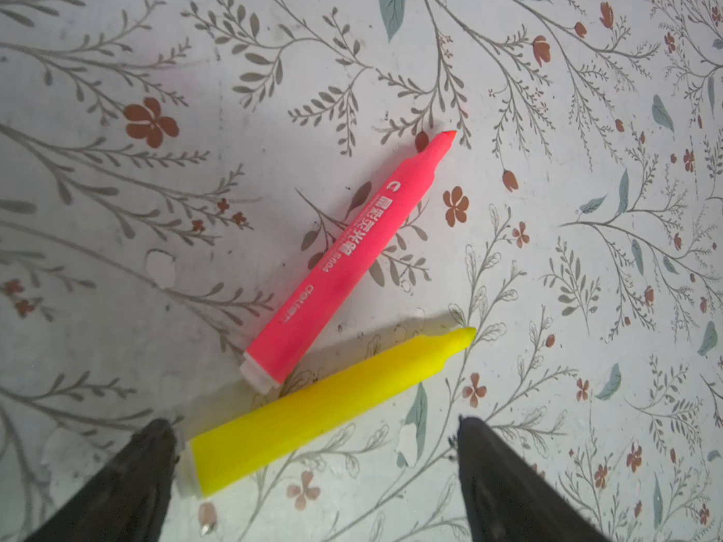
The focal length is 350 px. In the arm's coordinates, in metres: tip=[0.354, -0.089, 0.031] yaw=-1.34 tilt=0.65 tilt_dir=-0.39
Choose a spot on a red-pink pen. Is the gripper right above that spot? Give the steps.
Red-pink pen: pixel (347, 257)
Where the gripper would land: (290, 408)
Offset right in the picture ≈ 0.020 m
Offset up in the picture ≈ 0.046 m
Picture right, in the arm's axes = (cos(yaw), sin(yaw)) = (cos(-1.34), sin(-1.34)) = (0.229, -0.973)
Picture up, in the arm's axes = (-sin(yaw), cos(yaw)) = (0.973, 0.229)
Move = offset right × picture right + offset up × picture up = 0.020 × (0.229, -0.973) + 0.046 × (0.973, 0.229) = (0.049, -0.009) m
New position = tip + move = (0.354, -0.089) + (0.049, -0.009) = (0.403, -0.098) m
Length of the move = √(0.049² + (-0.009)²) = 0.050 m
Lined up (within 0.02 m)? 0.050 ≥ 0.02, so no
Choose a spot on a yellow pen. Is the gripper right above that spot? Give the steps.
Yellow pen: pixel (330, 398)
Where the gripper would land: (290, 408)
Offset right in the picture ≈ 0.014 m
Offset up in the picture ≈ 0.001 m
Picture right, in the arm's axes = (cos(yaw), sin(yaw)) = (cos(-1.34), sin(-1.34)) = (0.229, -0.973)
Picture up, in the arm's axes = (-sin(yaw), cos(yaw)) = (0.973, 0.229)
Move = offset right × picture right + offset up × picture up = 0.014 × (0.229, -0.973) + 0.001 × (0.973, 0.229) = (0.004, -0.013) m
New position = tip + move = (0.354, -0.089) + (0.004, -0.013) = (0.358, -0.102) m
Length of the move = √(0.004² + (-0.013)²) = 0.014 m
Lined up (within 0.02 m)? 0.014 < 0.02, so yes
